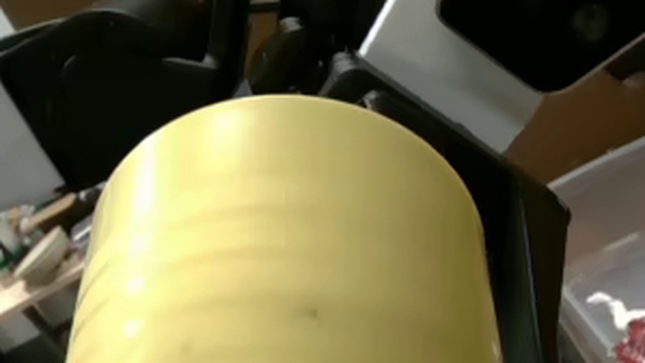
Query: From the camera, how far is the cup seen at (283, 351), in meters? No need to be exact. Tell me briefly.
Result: The depth is 0.08 m.
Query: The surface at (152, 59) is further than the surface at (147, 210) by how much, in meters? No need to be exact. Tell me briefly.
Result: Close to 0.15 m.
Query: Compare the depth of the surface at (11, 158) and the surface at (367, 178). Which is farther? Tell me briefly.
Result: The surface at (11, 158).
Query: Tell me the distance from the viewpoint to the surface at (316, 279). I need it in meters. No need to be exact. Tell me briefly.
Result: Estimated at 0.08 m.
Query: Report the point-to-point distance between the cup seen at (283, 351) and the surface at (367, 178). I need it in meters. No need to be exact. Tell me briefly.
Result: About 0.03 m.
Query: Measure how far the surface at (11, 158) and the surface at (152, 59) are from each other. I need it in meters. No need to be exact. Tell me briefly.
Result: I'd say 0.07 m.
